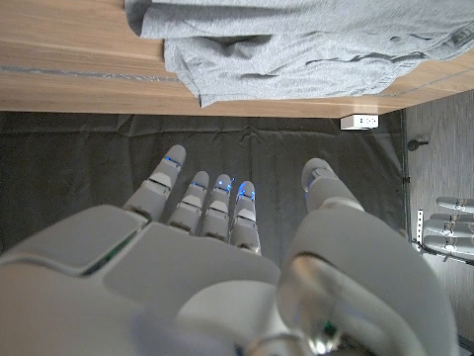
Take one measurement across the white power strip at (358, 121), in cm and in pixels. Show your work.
True span ≈ 16.2 cm
Edge pixels: (341, 121), (377, 121)
Span in pixels = 377 - 341 = 36 px
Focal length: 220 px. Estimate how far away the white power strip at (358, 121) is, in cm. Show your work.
Depth = focal length × true span / span in pixels = 220 × 16.2 / 36 = 99.0 cm
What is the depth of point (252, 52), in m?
0.312
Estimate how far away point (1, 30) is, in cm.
26.9
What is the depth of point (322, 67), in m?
0.412
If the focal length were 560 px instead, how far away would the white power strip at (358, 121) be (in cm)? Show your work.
Depth = focal length × true span / span in pixels = 560 × 16.2 / 36 = 252.0 cm
